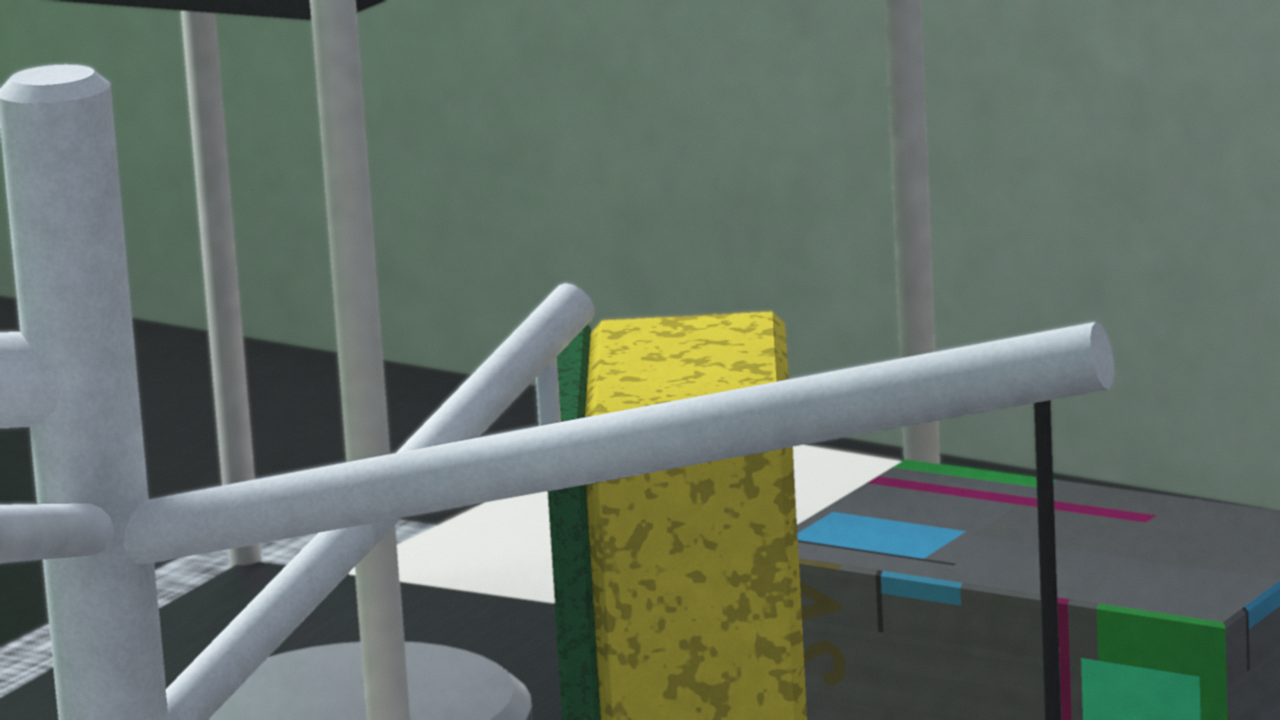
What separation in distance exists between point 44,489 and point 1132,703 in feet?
0.917

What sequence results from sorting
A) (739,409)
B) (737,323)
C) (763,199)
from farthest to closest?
(763,199)
(737,323)
(739,409)

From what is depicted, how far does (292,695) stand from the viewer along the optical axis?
1.156 meters

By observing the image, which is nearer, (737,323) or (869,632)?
(737,323)

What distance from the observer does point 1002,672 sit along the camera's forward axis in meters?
0.887

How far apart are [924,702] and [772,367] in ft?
0.493

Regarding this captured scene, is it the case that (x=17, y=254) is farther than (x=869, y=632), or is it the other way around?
(x=869, y=632)

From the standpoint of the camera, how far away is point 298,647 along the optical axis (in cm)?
128.9

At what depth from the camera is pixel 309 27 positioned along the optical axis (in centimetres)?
437.5

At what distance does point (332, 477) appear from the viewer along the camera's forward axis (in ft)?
2.118

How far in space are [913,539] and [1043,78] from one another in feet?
9.926

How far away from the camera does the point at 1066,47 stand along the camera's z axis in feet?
12.768

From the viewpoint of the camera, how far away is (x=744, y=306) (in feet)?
13.654

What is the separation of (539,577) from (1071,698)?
0.504 metres

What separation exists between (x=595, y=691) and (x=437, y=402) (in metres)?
3.551

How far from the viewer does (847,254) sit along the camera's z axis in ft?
13.387

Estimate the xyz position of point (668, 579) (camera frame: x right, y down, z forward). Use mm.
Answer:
(4, 34, 745)

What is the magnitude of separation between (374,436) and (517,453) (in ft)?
1.217

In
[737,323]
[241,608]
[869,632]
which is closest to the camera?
[737,323]

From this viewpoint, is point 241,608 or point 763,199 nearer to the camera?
point 241,608

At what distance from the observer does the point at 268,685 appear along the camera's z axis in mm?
1164

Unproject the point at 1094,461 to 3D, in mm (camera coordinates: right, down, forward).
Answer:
(375, 84, 3986)

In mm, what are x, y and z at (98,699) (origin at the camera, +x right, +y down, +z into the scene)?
(-74, 47, 663)
